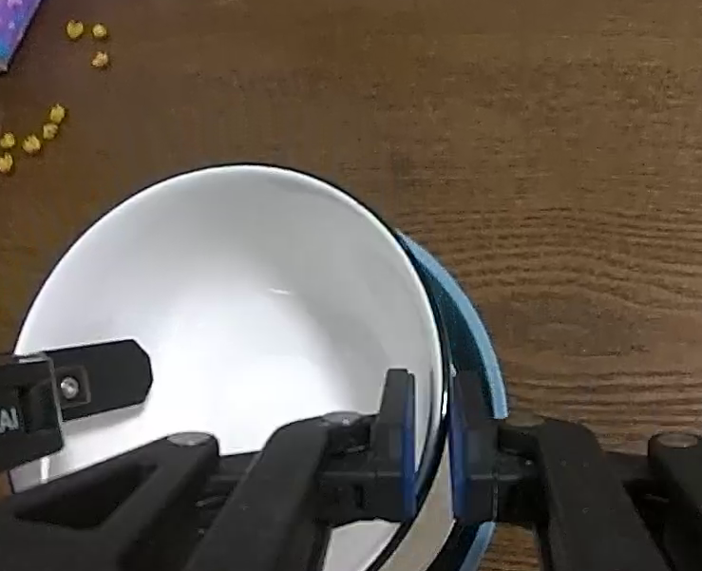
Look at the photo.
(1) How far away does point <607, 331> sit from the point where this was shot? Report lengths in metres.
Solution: About 0.252m.
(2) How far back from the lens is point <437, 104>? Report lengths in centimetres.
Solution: About 31.0cm.
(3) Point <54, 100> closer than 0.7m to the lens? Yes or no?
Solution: Yes.
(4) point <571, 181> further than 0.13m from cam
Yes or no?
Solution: Yes.
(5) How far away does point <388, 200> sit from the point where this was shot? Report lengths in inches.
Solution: About 11.8in.
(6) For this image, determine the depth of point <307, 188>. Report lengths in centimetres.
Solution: About 16.4cm.
